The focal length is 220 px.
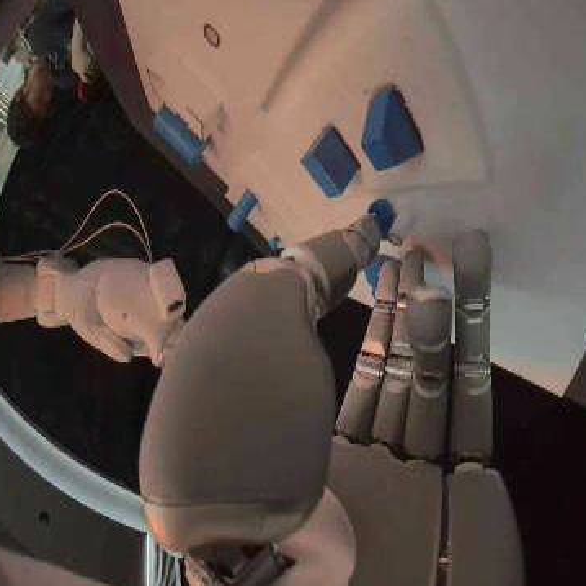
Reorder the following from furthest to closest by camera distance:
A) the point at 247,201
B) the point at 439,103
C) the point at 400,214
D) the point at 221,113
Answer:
the point at 247,201 → the point at 221,113 → the point at 400,214 → the point at 439,103

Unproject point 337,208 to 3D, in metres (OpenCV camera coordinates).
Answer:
(0.030, -0.047, 0.149)

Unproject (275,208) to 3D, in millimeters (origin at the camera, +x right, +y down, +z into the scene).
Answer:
(-20, -71, 231)

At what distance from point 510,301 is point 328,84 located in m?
0.13

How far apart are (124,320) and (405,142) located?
11.61 inches

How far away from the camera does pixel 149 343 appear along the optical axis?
0.24m

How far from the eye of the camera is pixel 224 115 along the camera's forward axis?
153 mm

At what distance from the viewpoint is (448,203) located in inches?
3.21

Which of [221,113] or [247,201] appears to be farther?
[247,201]

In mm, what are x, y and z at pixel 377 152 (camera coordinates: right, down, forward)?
(25, -36, 62)

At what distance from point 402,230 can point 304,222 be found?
0.355ft

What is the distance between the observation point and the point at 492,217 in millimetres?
67

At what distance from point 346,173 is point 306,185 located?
63 millimetres

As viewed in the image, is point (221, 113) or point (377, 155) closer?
point (377, 155)

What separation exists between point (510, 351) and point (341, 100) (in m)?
0.17

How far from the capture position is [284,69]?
0.08 meters

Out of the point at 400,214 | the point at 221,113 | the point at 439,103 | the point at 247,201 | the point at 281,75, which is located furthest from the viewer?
the point at 247,201

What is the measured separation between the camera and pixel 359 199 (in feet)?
0.40

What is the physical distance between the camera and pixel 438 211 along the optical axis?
0.293ft

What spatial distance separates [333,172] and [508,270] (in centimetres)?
9.3

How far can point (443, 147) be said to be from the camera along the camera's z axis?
60mm

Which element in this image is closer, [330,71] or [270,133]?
[330,71]

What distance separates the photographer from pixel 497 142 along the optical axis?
0.151 ft
